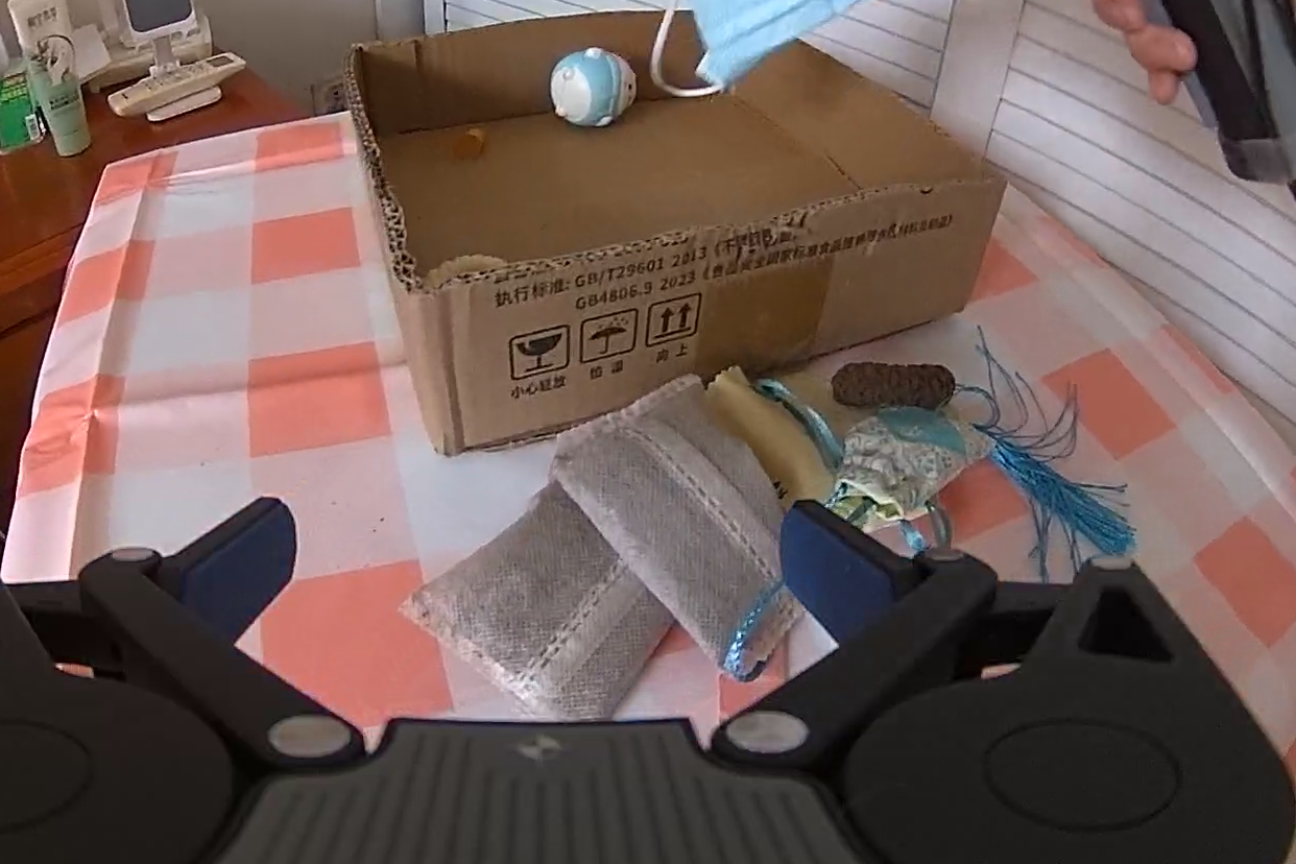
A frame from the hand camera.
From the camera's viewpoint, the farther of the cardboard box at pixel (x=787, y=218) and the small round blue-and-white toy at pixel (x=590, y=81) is the small round blue-and-white toy.
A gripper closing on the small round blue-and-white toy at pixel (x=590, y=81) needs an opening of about fifty millimetres.
